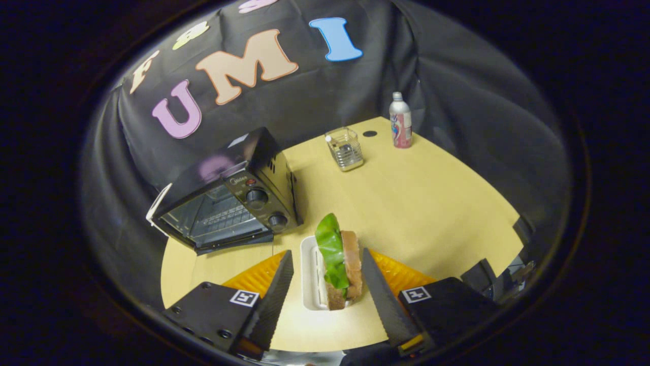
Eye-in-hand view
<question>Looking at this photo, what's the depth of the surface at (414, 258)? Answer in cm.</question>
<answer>22.2 centimetres</answer>
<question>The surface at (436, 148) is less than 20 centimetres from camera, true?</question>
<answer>No</answer>
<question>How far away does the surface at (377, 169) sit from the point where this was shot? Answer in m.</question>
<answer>0.422 metres</answer>
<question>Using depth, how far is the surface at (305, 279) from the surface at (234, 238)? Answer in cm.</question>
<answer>21.3 centimetres</answer>
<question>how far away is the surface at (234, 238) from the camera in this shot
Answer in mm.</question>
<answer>325 millimetres</answer>
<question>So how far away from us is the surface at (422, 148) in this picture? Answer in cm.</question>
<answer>43.7 centimetres</answer>
